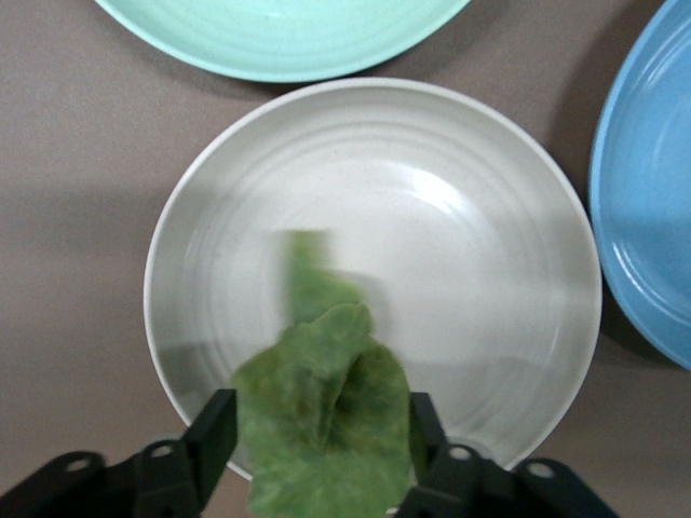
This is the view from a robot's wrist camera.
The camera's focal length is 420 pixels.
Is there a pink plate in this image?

No

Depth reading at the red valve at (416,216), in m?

No red valve in view

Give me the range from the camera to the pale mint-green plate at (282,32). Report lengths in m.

0.168

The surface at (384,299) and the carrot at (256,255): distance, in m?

Not found

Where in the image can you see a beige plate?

(464,271)

